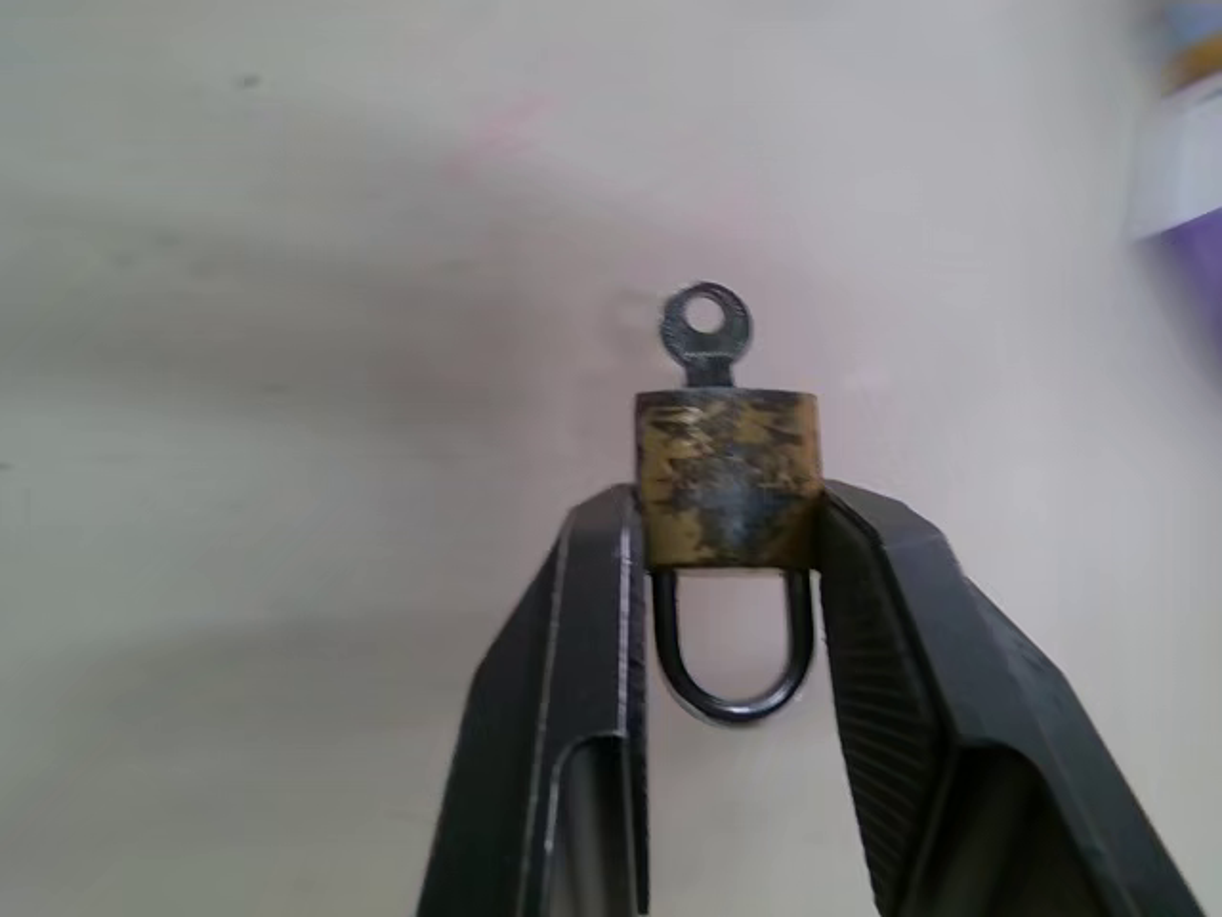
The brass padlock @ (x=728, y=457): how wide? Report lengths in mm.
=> I'd say 22 mm.
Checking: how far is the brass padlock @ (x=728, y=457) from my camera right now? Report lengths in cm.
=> Its depth is about 9.4 cm.
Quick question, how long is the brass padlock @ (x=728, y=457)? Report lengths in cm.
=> 6.0 cm or so.
